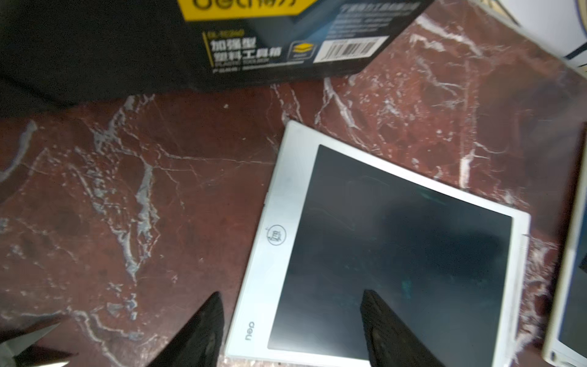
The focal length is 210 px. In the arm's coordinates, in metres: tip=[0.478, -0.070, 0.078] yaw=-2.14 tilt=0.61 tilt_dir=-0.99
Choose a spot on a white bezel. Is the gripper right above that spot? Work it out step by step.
White bezel: at (260, 294)
Going straight down, the gripper lands at: (272, 265)
Gap right in the image: about -0.008 m
Gap up in the image: about -0.018 m
Image right, in the arm's axes = (cos(yaw), sin(yaw)) = (cos(-2.14), sin(-2.14)) = (-0.539, -0.842)
Image up, in the arm's axes = (-sin(yaw), cos(yaw)) = (0.842, -0.539)
Move = gap right * image right + gap up * image up = -0.008 * (-0.539, -0.842) + (-0.018) * (0.842, -0.539) = (-0.011, 0.016) m
Goal = tip + move = (0.478, -0.070) + (-0.011, 0.016) = (0.467, -0.054) m
Distance to move = sqrt((-0.011)^2 + 0.016^2) = 0.019 m
Lined up (within 0.02 m)? 0.019 < 0.02, so yes
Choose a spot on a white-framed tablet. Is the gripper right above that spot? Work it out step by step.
White-framed tablet: at (361, 224)
Going straight down, the gripper lands at: (272, 265)
Gap right in the image: about 0.071 m
Gap up in the image: about 0.024 m
Image right, in the arm's axes = (cos(yaw), sin(yaw)) = (cos(-2.14), sin(-2.14)) = (-0.539, -0.842)
Image up, in the arm's axes = (-sin(yaw), cos(yaw)) = (0.842, -0.539)
Move = gap right * image right + gap up * image up = 0.071 * (-0.539, -0.842) + 0.024 * (0.842, -0.539) = (-0.018, -0.073) m
Goal = tip + move = (0.478, -0.070) + (-0.018, -0.073) = (0.460, -0.143) m
Distance to move = sqrt((-0.018)^2 + (-0.073)^2) = 0.075 m
Lined up (within 0.02 m)? 0.075 >= 0.02, so no
